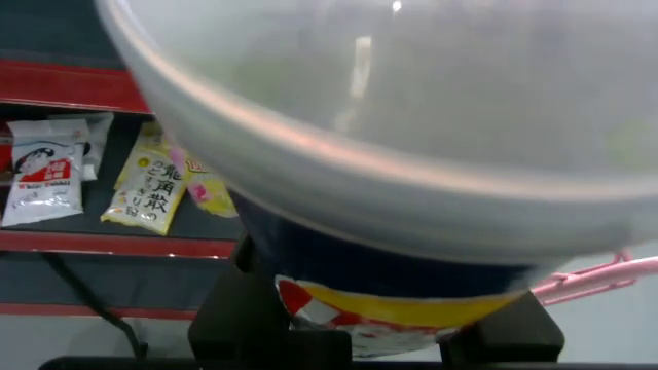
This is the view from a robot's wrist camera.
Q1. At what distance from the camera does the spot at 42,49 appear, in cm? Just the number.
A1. 31.7

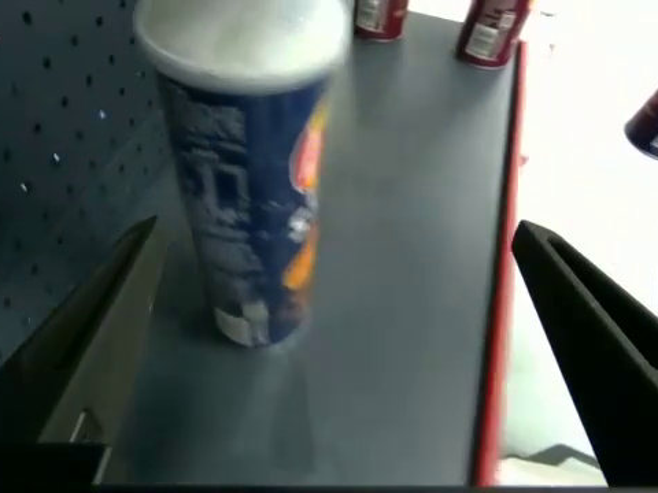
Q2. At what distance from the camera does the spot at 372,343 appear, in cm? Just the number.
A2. 30.3

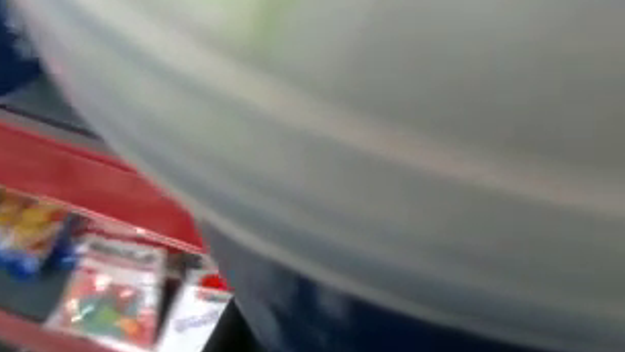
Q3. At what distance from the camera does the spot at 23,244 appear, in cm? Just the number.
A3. 78.6

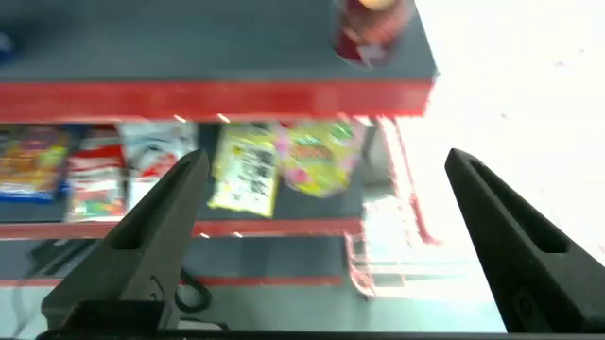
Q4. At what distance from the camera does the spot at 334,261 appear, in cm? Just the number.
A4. 100.9

